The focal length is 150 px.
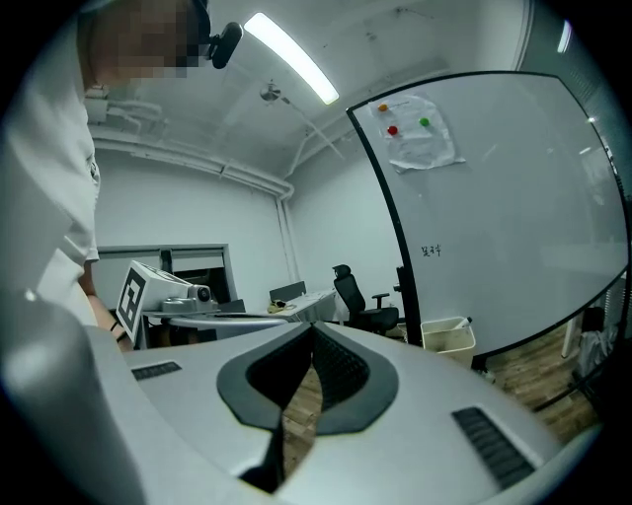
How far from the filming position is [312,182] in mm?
2793

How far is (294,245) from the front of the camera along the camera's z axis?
9.796ft

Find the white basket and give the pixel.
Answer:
[449, 341]

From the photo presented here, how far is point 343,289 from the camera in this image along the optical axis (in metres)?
1.80

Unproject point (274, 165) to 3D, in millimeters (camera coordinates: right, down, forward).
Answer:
(-912, -1891, 2984)

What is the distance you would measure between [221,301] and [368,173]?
3015 millimetres

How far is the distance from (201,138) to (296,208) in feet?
7.04

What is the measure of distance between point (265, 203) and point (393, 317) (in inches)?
109.79

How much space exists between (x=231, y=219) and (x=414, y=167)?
241.1 cm

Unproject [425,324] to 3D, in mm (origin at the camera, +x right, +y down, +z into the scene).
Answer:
(298, 203, 326)

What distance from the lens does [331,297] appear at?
263.9 centimetres

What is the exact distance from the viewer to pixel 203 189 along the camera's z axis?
6.041 feet

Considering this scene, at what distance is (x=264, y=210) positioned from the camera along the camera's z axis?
2687 millimetres

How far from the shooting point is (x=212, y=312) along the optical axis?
0.501 ft

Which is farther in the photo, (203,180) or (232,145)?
(232,145)

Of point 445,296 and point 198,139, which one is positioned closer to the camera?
point 445,296

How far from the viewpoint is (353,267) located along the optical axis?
240.9 cm

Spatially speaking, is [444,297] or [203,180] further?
[203,180]
